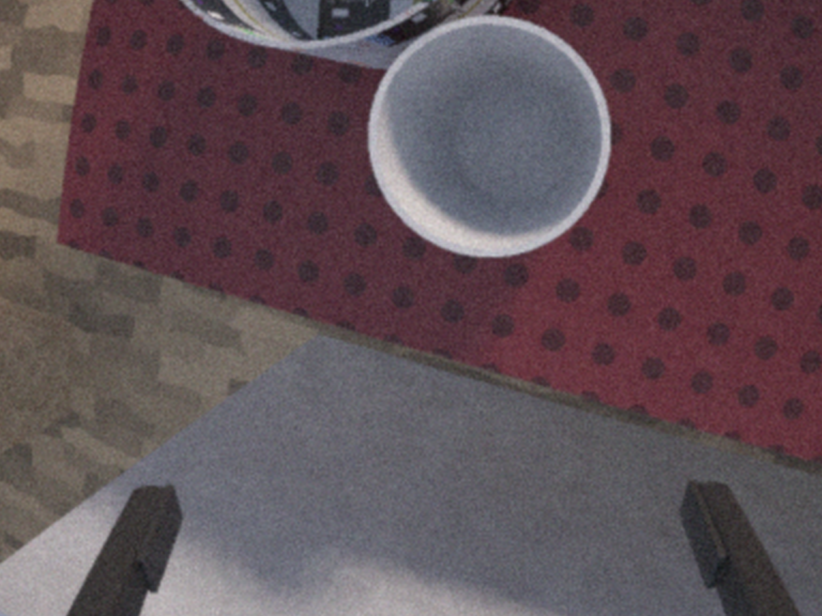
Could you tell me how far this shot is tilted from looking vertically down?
about 18°
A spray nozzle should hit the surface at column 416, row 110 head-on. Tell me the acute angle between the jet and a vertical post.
about 86°
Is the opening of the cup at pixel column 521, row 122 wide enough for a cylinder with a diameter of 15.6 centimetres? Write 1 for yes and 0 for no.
0
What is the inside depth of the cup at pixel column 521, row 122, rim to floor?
about 11.8 centimetres
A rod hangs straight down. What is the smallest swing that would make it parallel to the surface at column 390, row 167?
about 2°
